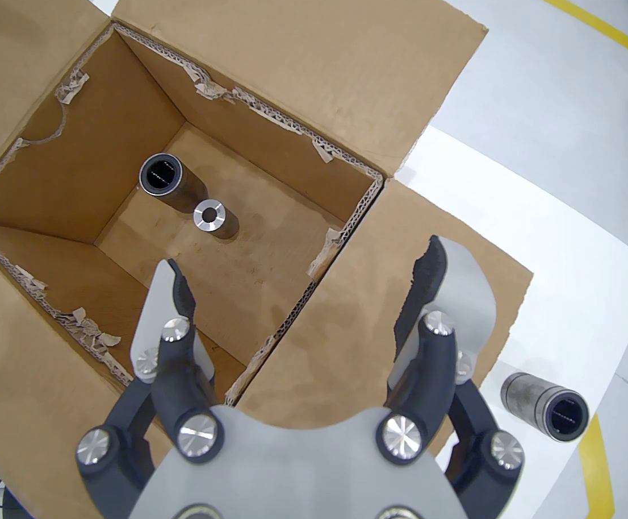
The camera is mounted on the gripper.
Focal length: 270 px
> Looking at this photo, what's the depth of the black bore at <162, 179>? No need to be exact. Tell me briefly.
Looks like 318mm.
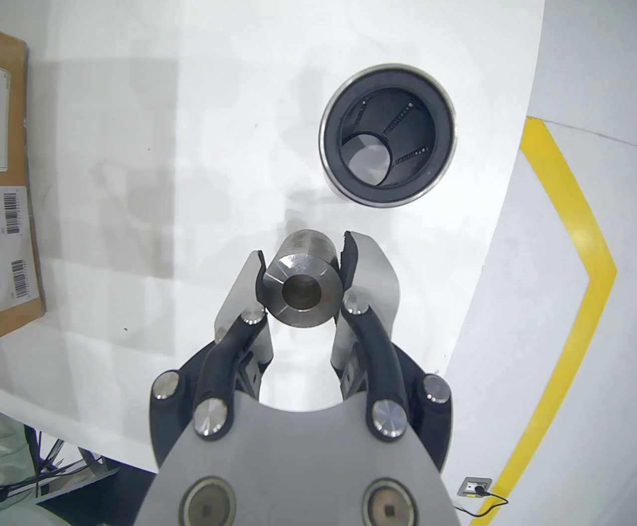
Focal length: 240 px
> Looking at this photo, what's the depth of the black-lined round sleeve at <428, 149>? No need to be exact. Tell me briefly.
Looks like 91mm.
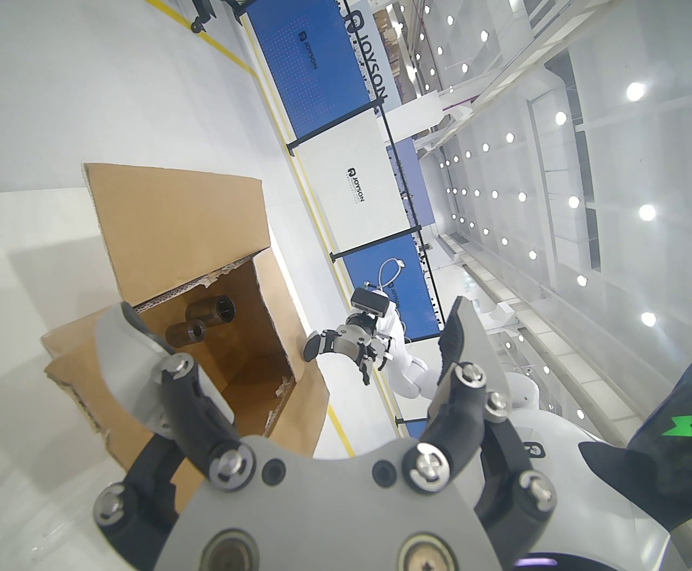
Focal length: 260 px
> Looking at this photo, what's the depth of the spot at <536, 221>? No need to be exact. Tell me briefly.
Looks like 5676mm.
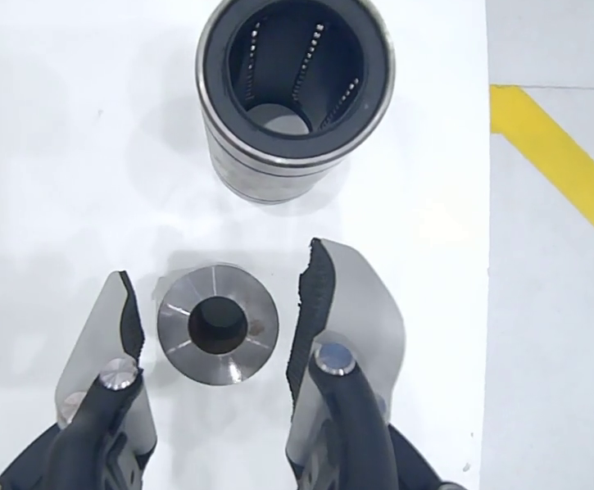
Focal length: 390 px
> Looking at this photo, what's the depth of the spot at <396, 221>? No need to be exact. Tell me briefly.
Looks like 177mm.
